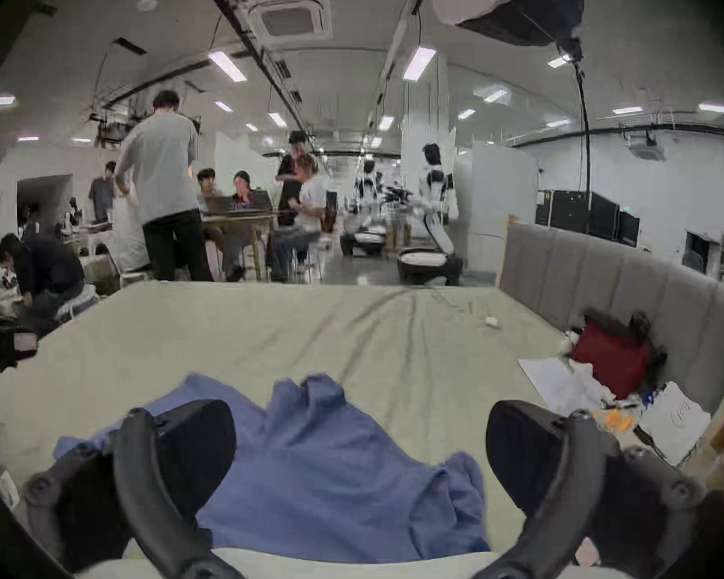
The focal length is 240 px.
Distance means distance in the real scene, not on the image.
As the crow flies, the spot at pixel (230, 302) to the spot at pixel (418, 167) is five hundred sixty-one centimetres.
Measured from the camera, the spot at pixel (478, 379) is fifty centimetres away.
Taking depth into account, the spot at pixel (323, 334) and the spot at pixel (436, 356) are thirty-two centimetres apart.
